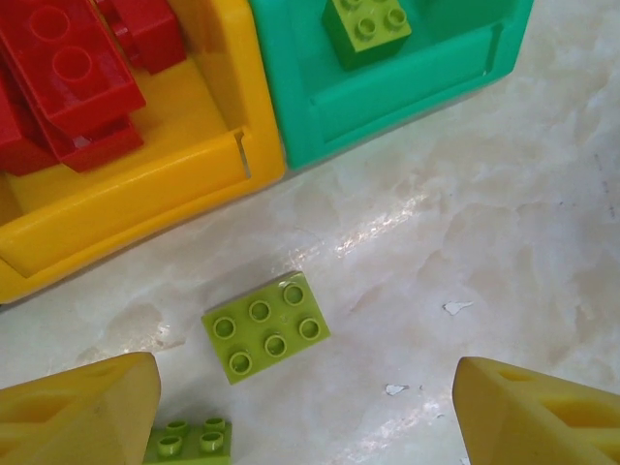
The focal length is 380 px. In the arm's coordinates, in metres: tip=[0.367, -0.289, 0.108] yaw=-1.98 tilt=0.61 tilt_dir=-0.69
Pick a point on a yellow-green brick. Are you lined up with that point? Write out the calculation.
Yellow-green brick: pixel (369, 31)
Where the gripper would land, going straight down: (274, 337)
Error right in the image ≈ 0.042 m
Error up in the image ≈ 0.141 m
Image right, in the arm's axes = (cos(yaw), sin(yaw)) = (cos(-1.98), sin(-1.98)) = (-0.398, -0.917)
Image up, in the arm's axes = (-sin(yaw), cos(yaw)) = (0.917, -0.398)
Move = error right × image right + error up × image up = 0.042 × (-0.398, -0.917) + 0.141 × (0.917, -0.398) = (0.113, -0.095) m
New position = tip + move = (0.367, -0.289) + (0.113, -0.095) = (0.480, -0.384) m
Length of the move = √(0.113² + (-0.095)²) = 0.148 m
Lined up (within 0.02 m)? 0.148 ≥ 0.02, so no
